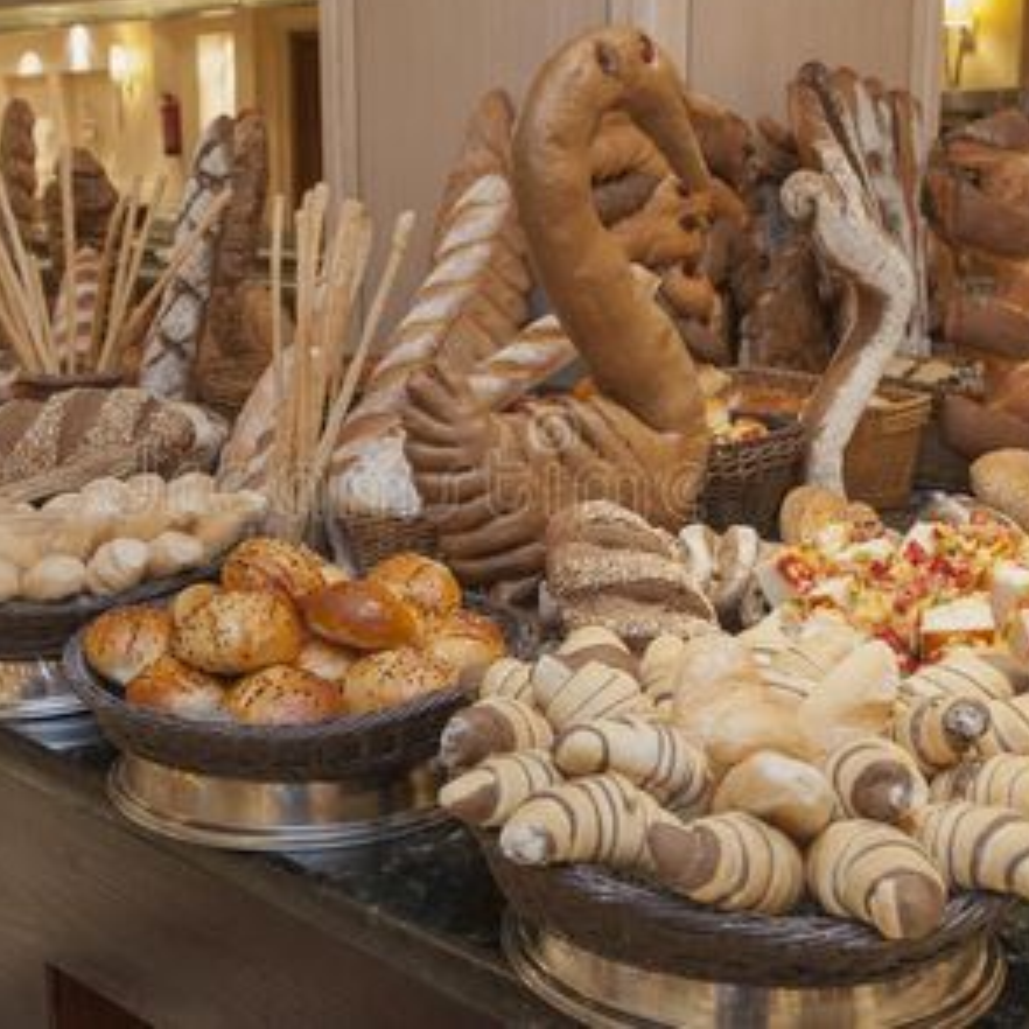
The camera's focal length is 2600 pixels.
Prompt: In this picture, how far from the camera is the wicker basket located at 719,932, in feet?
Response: around 4.7 ft

